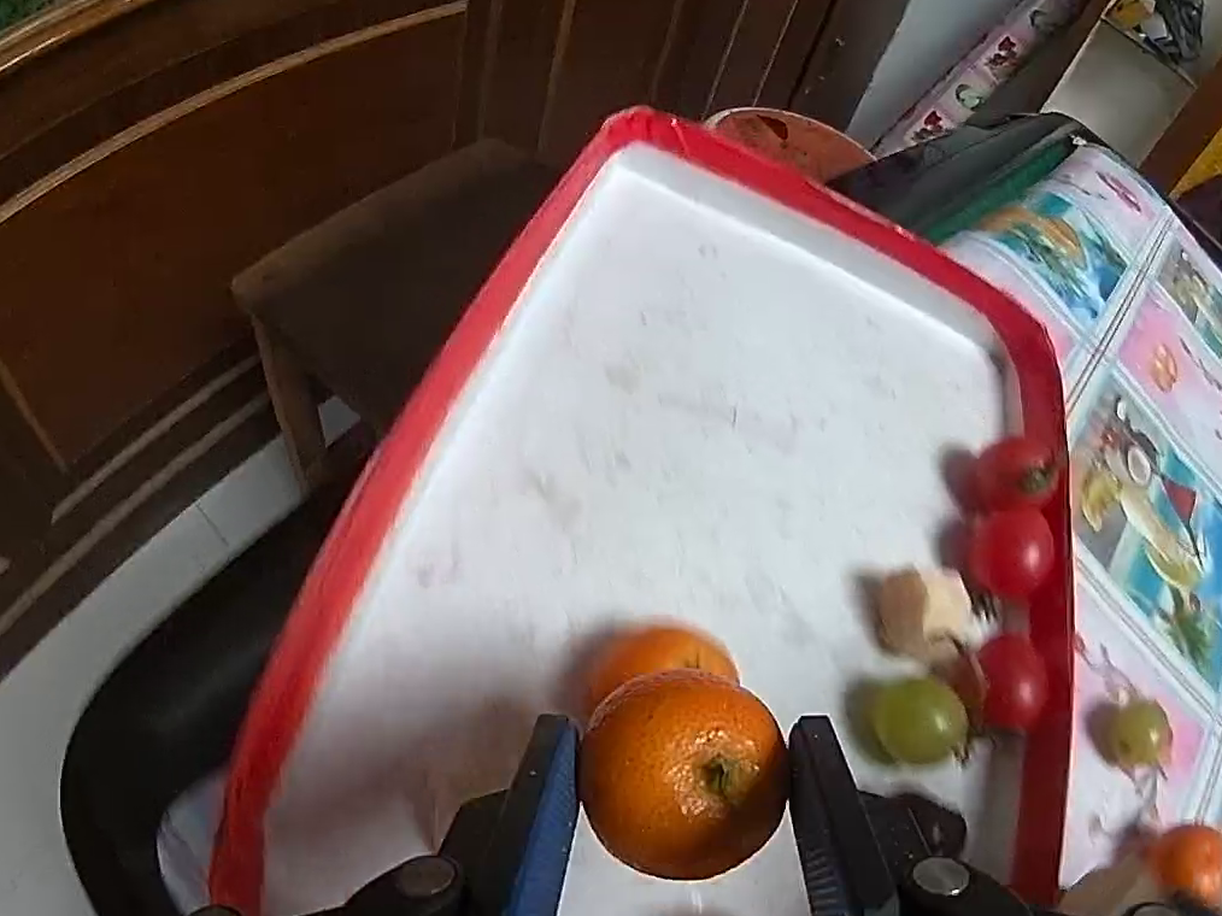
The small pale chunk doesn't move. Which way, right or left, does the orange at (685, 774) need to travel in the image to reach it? right
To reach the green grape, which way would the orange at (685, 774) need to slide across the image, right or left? right
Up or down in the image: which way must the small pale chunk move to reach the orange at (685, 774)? down
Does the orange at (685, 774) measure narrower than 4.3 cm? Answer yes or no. yes
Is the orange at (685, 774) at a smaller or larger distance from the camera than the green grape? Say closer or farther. closer
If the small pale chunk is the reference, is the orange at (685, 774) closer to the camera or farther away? closer
